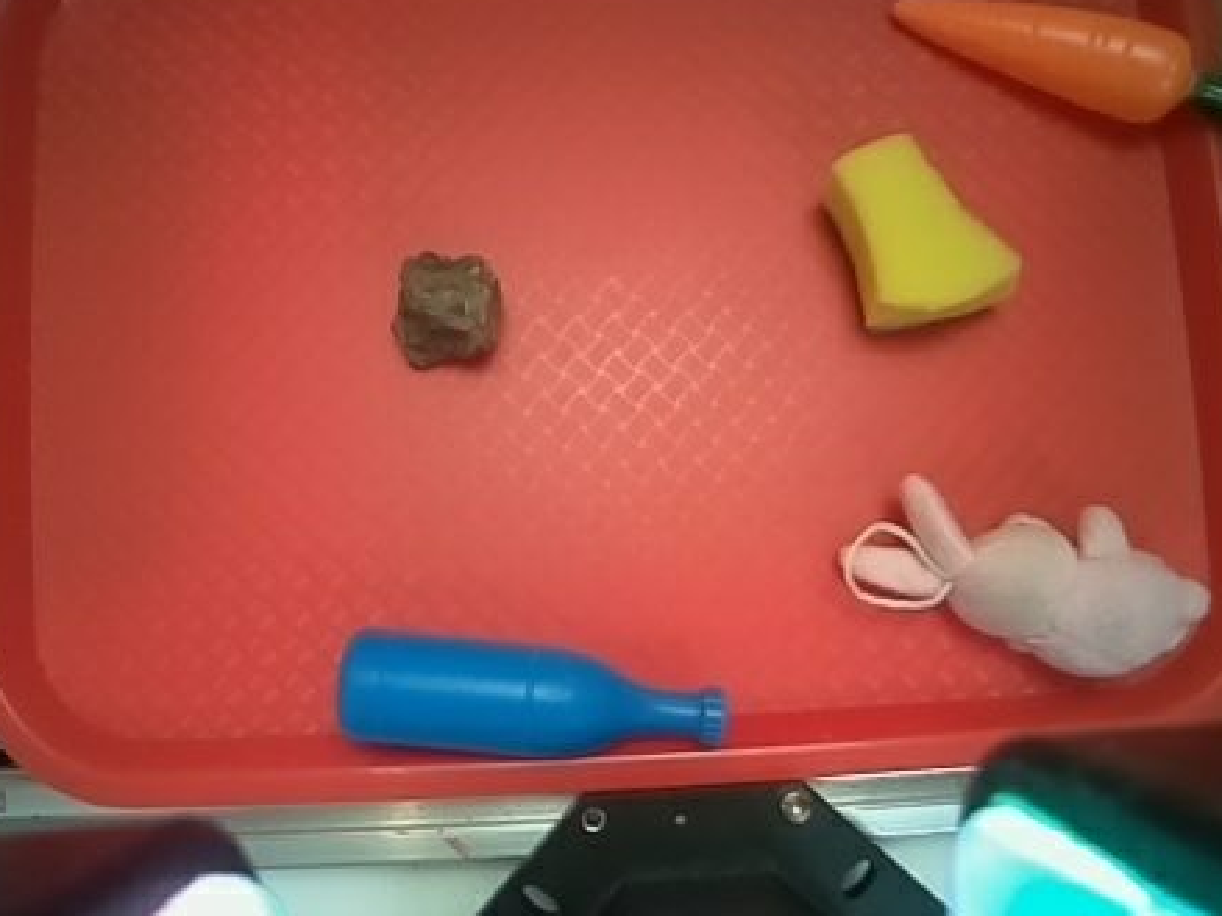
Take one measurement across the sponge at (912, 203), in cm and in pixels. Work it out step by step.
Physical span ≈ 6.3 cm
Endpoints: (891, 138), (951, 317)
Apparent span = sqrt((951 - 891)^2 + (317 - 138)^2) = 189 px
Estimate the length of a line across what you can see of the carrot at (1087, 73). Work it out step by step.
Physical span ≈ 3.2 cm
Endpoints: (1079, 107), (1104, 13)
Apparent span = sqrt((1104 - 1079)^2 + (107 - 13)^2) = 97 px
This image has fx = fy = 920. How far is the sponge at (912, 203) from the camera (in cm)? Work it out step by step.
Distance = focal length * physical span / apparent span = 920 * 6.3 / 189 = 30.7 cm
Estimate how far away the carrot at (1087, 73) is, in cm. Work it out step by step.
Distance = focal length * physical span / apparent span = 920 * 3.2 / 97 = 30.4 cm
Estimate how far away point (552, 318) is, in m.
0.308
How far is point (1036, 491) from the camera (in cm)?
30.4
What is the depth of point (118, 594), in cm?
30.1
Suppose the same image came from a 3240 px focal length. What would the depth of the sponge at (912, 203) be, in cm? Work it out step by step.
Distance = focal length * physical span / apparent span = 3240 * 6.3 / 189 = 108.0 cm
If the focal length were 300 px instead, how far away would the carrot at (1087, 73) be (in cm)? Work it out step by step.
Distance = focal length * physical span / apparent span = 300 * 3.2 / 97 = 9.9 cm
